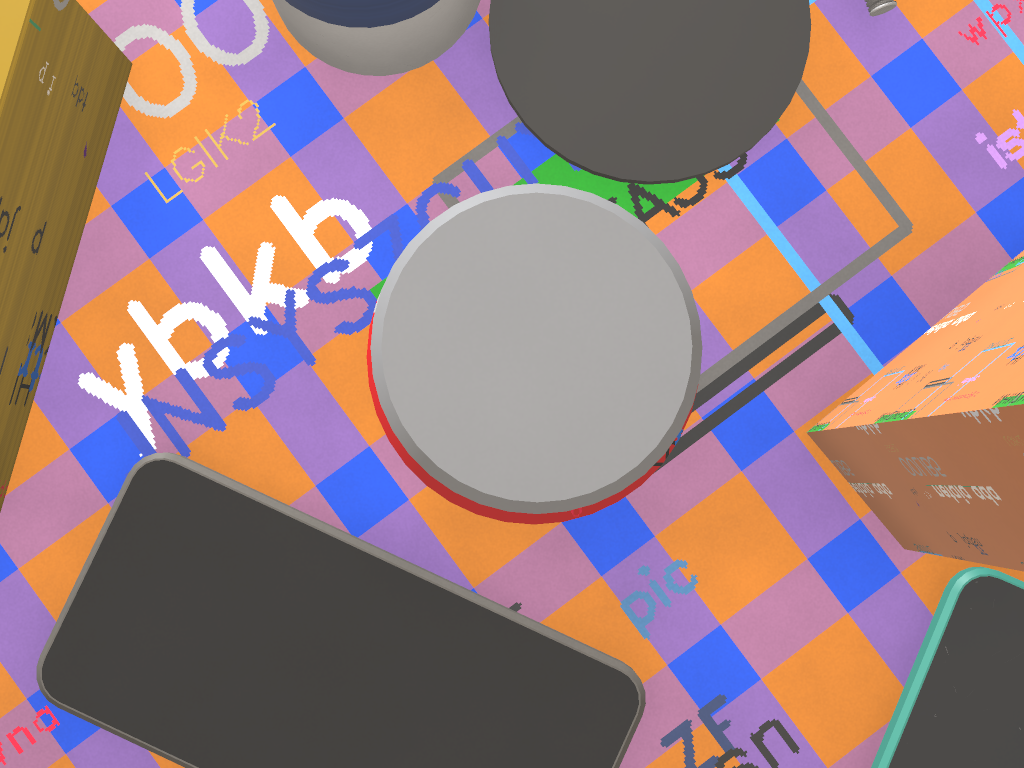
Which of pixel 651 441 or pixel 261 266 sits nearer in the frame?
pixel 651 441

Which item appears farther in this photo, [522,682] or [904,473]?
[522,682]

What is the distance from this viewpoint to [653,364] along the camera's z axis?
0.726 ft

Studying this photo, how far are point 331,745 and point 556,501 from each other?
15.7cm

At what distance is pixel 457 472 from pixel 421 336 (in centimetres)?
2.4

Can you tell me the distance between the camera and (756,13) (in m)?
0.365

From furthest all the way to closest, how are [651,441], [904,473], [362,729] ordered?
[362,729]
[904,473]
[651,441]

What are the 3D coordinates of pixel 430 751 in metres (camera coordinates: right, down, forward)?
(-0.021, 0.096, 0.346)

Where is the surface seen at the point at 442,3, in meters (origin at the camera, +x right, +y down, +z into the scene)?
(-0.017, -0.095, 0.331)

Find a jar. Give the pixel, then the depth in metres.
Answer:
(534, 354), 0.221 metres

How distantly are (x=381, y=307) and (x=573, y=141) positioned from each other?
6.07 inches

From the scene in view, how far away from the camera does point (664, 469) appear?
1.181 ft

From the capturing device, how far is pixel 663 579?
358mm

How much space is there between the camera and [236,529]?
13.76 inches

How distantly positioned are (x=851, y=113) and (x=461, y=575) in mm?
167

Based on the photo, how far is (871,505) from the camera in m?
0.355

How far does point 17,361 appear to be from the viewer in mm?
340

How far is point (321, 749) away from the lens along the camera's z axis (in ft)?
1.135
